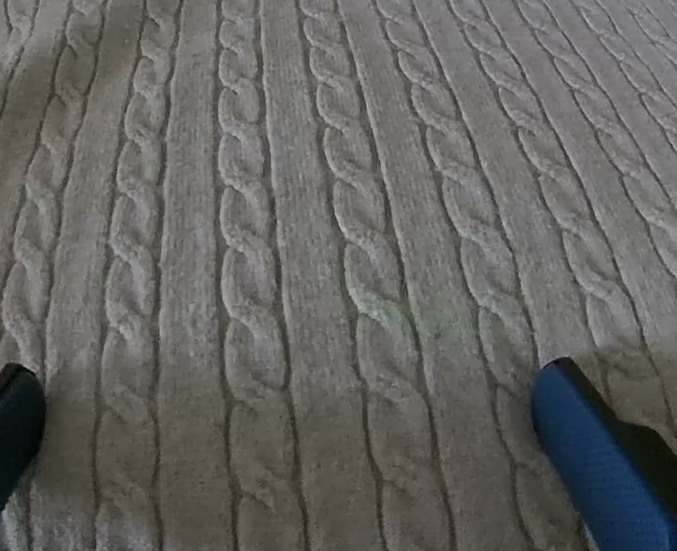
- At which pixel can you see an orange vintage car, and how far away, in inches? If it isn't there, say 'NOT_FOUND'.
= NOT_FOUND
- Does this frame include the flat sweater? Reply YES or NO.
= YES
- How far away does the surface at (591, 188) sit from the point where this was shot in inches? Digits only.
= 5.7
